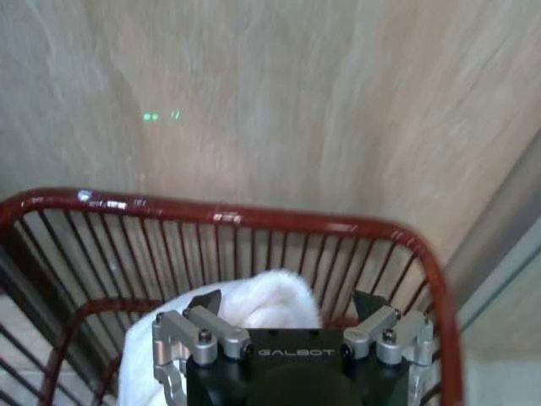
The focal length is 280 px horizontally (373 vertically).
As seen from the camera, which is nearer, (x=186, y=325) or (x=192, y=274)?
(x=186, y=325)

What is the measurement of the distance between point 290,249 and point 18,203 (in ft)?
0.823

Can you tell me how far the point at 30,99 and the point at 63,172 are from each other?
56 millimetres

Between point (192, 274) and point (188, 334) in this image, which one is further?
point (192, 274)

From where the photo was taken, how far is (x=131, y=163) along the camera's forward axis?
244 mm

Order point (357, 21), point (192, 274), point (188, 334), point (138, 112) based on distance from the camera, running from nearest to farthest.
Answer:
point (188, 334) < point (357, 21) < point (138, 112) < point (192, 274)

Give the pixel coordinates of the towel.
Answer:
(275, 292)

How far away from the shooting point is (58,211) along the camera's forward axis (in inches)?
10.48

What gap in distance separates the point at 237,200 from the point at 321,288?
0.133m

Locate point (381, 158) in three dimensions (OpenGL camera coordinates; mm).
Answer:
(92, 31, -236)

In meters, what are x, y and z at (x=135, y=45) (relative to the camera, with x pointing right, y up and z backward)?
(-0.095, 0.083, -0.187)

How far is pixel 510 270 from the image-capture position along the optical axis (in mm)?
250

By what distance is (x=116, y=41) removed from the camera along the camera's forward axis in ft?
0.611

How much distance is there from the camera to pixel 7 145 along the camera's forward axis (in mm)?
236

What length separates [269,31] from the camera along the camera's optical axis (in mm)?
181

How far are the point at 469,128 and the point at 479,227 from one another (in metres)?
0.085

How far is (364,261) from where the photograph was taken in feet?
0.950

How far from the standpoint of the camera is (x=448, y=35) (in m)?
0.179
